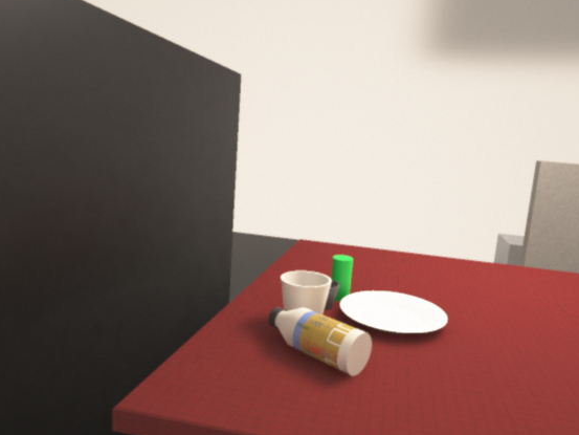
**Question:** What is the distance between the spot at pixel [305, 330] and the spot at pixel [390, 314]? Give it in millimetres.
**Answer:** 235 mm

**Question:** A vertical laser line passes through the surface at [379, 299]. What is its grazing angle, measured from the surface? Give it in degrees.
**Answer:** 68 degrees

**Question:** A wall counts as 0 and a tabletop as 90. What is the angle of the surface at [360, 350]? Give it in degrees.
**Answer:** 0 degrees

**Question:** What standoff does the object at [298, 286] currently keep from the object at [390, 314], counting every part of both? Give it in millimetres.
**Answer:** 37 mm

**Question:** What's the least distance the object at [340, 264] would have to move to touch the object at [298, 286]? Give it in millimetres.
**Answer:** 87 mm

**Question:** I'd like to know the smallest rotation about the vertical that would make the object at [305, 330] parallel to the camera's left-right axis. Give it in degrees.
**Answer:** 44 degrees

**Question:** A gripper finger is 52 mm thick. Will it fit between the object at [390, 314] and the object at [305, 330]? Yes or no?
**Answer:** yes

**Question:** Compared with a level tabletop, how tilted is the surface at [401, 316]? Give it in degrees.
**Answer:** 0 degrees

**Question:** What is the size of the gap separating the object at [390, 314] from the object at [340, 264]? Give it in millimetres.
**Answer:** 13 mm

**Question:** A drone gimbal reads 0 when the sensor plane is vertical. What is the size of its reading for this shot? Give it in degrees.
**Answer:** 10 degrees

